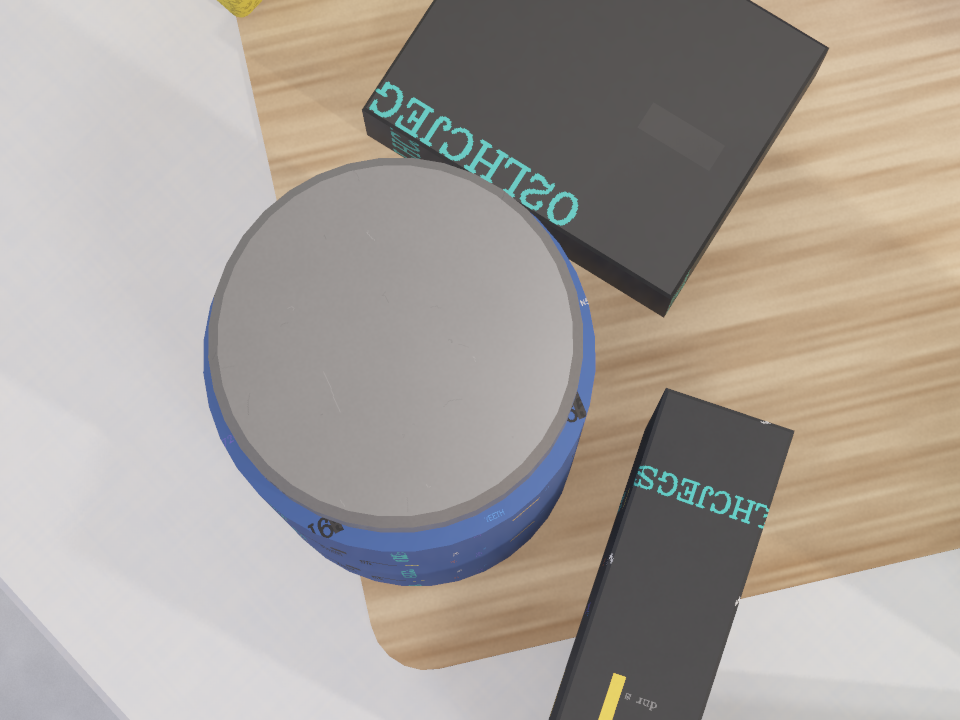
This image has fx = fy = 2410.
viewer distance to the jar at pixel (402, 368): 452 mm
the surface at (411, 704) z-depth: 583 mm
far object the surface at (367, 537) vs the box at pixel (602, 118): the box at pixel (602, 118)
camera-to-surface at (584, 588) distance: 585 mm
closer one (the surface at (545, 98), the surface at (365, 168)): the surface at (365, 168)
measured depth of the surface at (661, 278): 570 mm
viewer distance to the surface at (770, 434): 515 mm
